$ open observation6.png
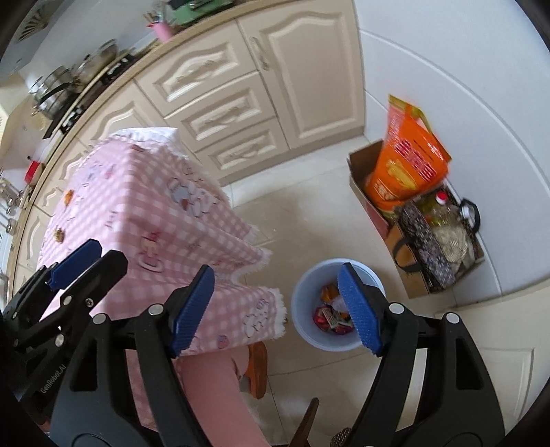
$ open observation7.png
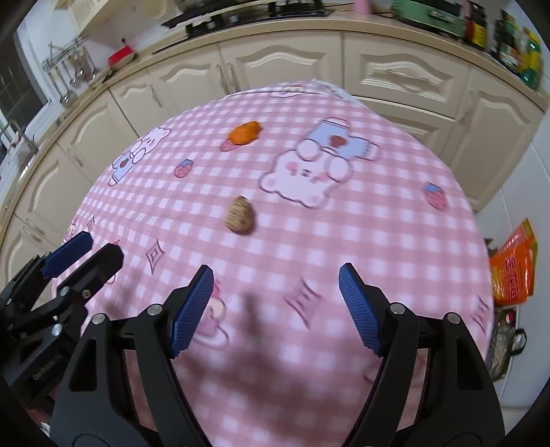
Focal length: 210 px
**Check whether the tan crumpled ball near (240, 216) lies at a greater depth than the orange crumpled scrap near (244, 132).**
no

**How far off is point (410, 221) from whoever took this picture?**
15.4 cm

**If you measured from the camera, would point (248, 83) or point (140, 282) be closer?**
point (140, 282)

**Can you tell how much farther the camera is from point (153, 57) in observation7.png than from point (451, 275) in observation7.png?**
47.3 cm

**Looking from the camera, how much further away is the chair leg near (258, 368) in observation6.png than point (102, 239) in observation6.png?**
42.9 cm

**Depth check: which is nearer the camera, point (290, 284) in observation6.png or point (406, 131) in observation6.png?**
point (406, 131) in observation6.png

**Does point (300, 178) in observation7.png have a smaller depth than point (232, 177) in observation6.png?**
yes

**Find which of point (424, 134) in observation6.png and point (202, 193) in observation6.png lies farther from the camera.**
point (424, 134) in observation6.png

